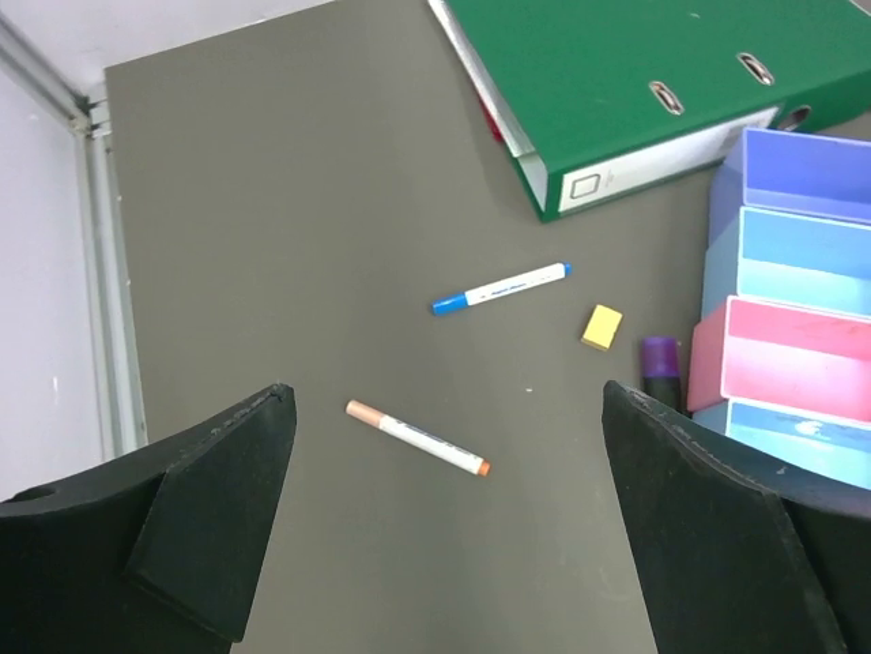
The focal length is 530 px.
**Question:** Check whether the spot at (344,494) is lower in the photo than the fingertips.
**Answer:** yes

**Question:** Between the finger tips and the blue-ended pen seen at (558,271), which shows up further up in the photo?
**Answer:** the blue-ended pen seen at (558,271)

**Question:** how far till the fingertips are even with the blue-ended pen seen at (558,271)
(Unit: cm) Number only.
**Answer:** 25.1

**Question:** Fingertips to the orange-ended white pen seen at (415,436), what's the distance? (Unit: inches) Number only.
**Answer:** 11.0

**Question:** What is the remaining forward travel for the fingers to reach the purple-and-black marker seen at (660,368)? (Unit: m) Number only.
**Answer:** 0.164

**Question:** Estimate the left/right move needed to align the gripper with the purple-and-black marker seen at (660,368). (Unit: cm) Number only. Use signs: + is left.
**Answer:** -16.9

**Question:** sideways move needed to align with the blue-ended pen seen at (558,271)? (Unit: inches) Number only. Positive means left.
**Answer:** -3.8

